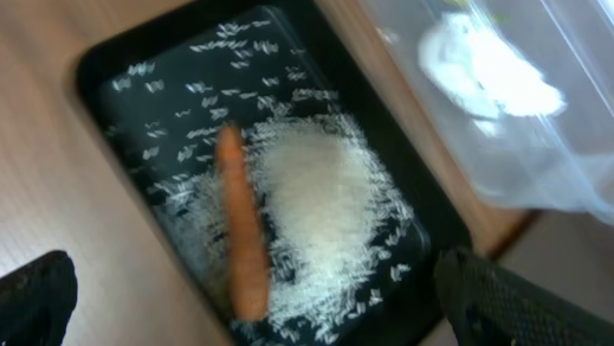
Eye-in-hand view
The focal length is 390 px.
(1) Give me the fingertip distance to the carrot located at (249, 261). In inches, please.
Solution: 6.1 in.
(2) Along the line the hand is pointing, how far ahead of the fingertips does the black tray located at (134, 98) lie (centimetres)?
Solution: 18.1 cm.
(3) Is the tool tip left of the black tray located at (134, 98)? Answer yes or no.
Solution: No.
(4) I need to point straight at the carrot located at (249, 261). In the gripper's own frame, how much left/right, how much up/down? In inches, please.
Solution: Left: 0.1 in; down: 4.3 in.
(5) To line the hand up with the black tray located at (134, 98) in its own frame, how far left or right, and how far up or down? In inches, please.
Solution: Left: 3.3 in; down: 1.0 in.
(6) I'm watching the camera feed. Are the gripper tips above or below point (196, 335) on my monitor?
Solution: Above.
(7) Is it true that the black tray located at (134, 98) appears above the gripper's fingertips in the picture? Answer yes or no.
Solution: Yes.
